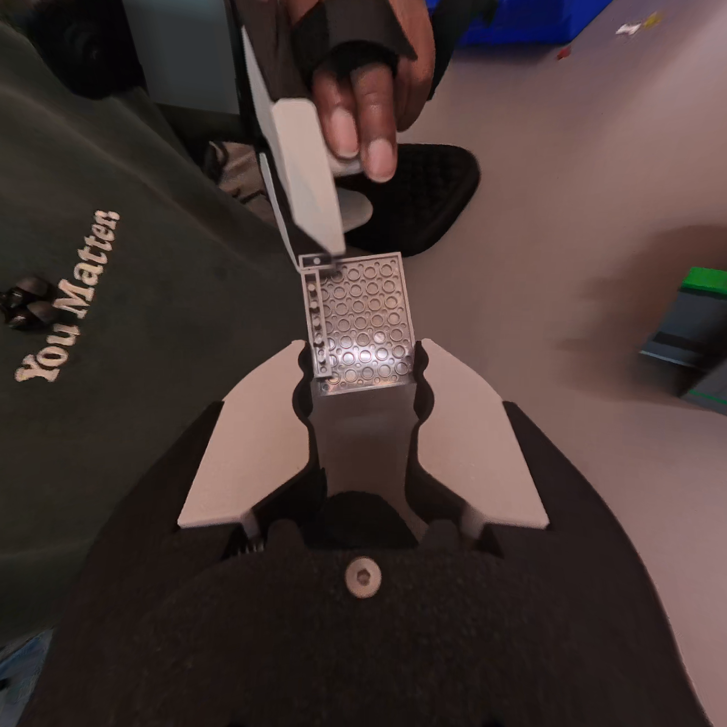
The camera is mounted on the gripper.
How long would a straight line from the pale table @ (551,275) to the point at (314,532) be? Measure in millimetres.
I get 247 mm.

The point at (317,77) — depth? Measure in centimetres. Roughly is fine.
12 cm from the camera.

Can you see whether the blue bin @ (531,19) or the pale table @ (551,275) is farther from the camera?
Looks like the blue bin.

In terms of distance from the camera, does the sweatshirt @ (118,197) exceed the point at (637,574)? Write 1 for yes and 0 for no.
1

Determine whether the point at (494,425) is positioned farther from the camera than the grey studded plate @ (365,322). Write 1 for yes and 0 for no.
0

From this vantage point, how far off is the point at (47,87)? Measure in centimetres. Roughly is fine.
That's 20 cm.

